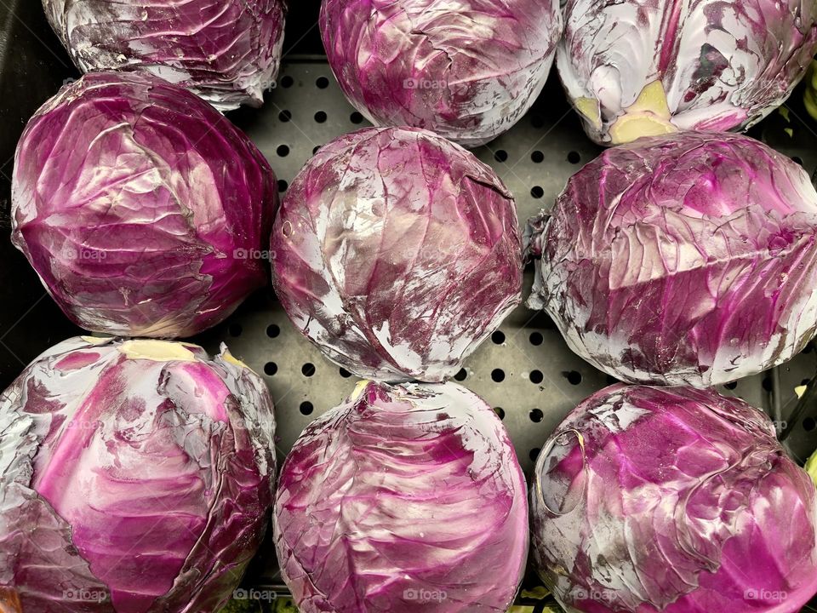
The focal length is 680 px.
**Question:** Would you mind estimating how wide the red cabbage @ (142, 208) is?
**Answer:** My estimate is 15.5 centimeters.

